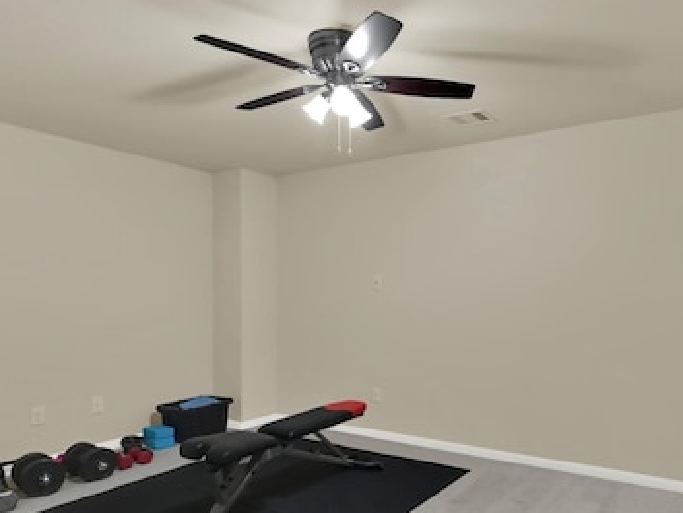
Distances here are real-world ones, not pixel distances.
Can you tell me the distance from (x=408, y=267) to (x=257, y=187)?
1.72 meters

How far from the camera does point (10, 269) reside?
4125 mm

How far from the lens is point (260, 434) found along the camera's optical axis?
336 centimetres

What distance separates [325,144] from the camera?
434 cm

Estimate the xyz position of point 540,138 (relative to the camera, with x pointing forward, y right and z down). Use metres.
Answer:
(3.83, 1.44, -0.84)

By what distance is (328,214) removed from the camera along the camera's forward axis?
5.08m

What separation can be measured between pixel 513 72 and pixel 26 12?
2.17 metres

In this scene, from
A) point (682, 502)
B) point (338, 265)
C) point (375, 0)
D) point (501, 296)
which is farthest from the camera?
point (338, 265)

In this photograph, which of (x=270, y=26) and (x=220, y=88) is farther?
(x=220, y=88)

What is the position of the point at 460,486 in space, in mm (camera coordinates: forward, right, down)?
(3357, 777, 1479)

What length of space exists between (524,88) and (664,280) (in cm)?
150

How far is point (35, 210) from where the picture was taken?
428cm

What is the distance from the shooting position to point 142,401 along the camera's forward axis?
477 cm

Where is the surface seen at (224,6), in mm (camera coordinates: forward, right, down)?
(2346, -442, -983)

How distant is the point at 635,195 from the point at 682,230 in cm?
37

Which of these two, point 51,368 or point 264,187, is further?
point 264,187

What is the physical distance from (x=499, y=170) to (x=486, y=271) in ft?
2.50

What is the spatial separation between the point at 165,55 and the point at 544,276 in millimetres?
2679

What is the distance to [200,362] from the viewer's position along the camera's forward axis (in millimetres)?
5253

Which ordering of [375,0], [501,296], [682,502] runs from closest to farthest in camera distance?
[375,0] < [682,502] < [501,296]

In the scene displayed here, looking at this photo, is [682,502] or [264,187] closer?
[682,502]

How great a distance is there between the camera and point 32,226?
4246mm

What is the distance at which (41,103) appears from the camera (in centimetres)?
364
